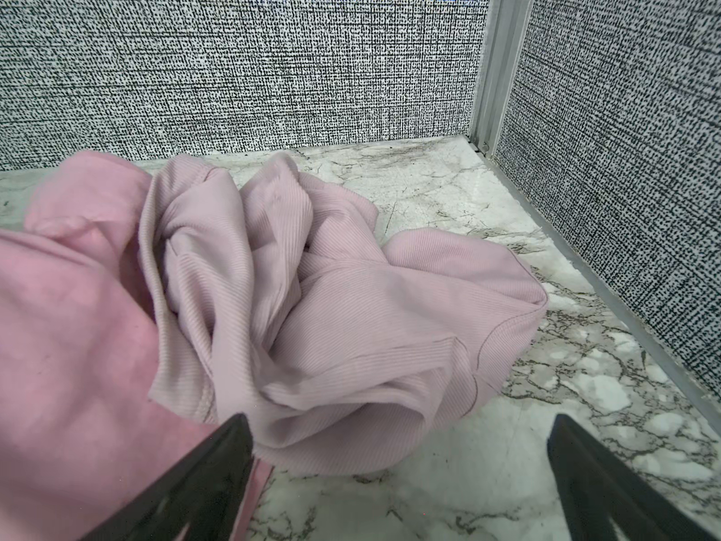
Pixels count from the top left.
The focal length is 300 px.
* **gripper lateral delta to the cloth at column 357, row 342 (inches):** left by 0.8
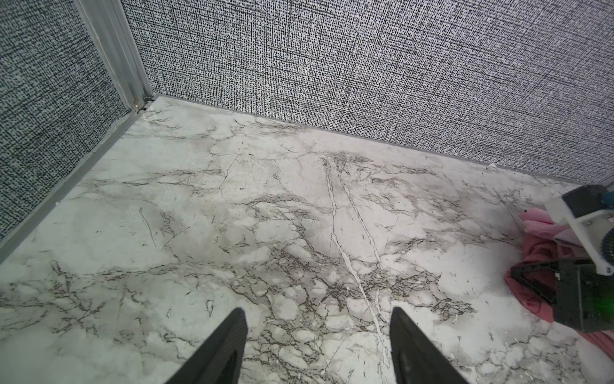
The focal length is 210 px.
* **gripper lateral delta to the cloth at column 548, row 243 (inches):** right by 14.7
